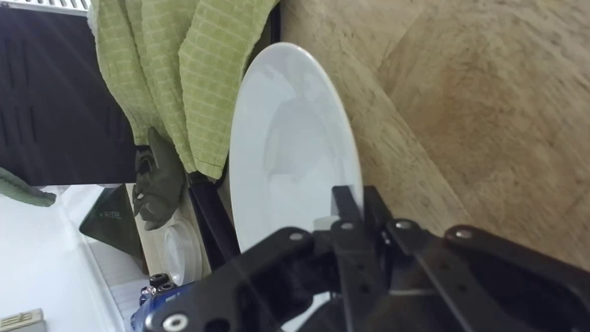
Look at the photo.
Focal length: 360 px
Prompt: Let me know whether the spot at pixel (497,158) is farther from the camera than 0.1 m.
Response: Yes

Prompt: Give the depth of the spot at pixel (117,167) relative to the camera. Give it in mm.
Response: Roughly 465 mm

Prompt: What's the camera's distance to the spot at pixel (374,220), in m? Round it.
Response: Roughly 0.14 m

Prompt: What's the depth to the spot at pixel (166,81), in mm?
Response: Roughly 325 mm

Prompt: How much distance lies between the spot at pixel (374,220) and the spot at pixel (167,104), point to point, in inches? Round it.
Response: Roughly 10 in

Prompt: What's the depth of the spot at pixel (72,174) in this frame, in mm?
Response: Roughly 438 mm

